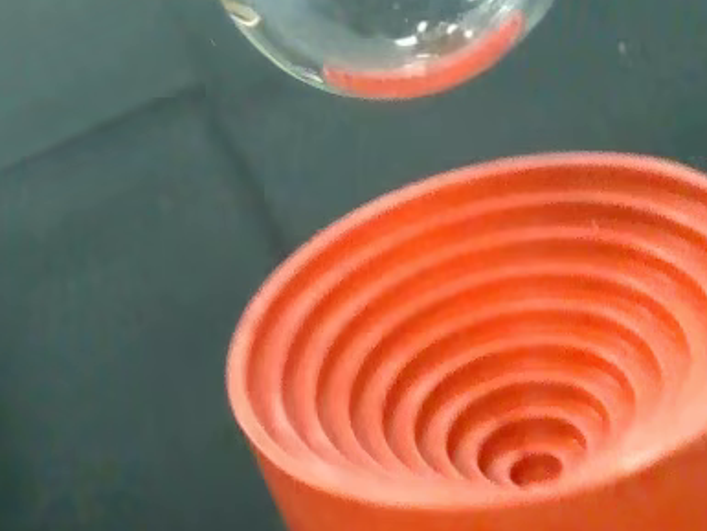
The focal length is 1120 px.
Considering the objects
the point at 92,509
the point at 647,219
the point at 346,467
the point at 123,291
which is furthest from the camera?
the point at 123,291

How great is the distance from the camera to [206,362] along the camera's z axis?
29.0cm

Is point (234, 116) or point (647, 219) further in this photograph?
point (234, 116)

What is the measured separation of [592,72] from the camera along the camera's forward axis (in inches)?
14.25

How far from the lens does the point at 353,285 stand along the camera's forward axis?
0.727 ft

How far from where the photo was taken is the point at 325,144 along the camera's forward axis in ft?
1.227

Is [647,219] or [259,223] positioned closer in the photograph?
[647,219]

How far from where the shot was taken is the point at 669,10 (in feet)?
1.255

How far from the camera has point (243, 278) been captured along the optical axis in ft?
1.045

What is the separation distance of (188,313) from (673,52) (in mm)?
170

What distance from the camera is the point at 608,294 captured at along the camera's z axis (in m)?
0.214

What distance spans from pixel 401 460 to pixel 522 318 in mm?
39

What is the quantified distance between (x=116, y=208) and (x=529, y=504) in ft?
0.829

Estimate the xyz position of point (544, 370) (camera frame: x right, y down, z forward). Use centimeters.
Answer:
(3.7, 2.0, 22.1)

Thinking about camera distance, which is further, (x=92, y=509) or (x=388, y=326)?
(x=92, y=509)

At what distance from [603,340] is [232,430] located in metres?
0.093

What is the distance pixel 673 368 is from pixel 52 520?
0.470ft

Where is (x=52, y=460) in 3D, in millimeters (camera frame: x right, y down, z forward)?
(-75, 48, 273)

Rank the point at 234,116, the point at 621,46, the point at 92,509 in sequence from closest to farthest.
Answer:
the point at 92,509 < the point at 621,46 < the point at 234,116

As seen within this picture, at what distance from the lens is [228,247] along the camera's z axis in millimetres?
335

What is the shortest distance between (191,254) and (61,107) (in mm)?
169

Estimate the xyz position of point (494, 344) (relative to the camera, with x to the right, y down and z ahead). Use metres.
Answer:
(0.028, 0.016, 0.224)

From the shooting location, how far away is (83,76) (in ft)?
1.641
